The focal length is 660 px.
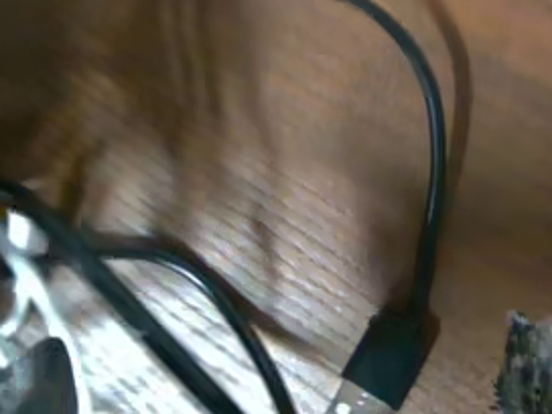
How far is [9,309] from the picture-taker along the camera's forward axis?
175mm

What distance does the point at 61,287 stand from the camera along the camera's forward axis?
173mm

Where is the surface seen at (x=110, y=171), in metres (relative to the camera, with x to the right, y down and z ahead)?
(-0.043, -0.009, 0.171)

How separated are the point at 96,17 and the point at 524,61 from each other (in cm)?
11.0

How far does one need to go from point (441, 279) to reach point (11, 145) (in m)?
0.118

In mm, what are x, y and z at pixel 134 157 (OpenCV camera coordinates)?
(-37, -13, 170)

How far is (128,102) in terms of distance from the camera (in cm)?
17.1

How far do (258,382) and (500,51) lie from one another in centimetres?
9.6

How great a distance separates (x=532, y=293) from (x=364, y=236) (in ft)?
0.127

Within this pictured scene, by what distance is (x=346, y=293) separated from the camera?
0.510 feet

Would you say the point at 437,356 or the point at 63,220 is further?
the point at 63,220

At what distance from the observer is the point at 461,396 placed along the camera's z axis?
0.488ft

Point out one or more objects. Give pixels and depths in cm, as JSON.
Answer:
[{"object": "USB plug", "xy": [366, 410], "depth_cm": 15.3}]

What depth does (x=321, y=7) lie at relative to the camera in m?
0.160

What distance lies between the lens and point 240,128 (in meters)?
0.164

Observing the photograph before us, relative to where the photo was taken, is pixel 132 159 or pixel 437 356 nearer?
pixel 437 356

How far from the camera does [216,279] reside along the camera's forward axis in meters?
0.163
